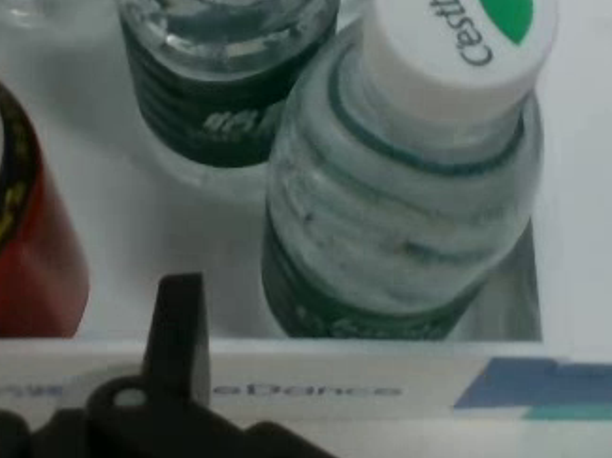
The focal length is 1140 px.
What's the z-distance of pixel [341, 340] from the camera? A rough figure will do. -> It's about 278 millimeters away.
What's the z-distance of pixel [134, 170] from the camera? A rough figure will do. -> It's about 370 millimeters away.
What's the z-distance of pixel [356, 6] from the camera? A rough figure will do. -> It's about 368 millimeters away.
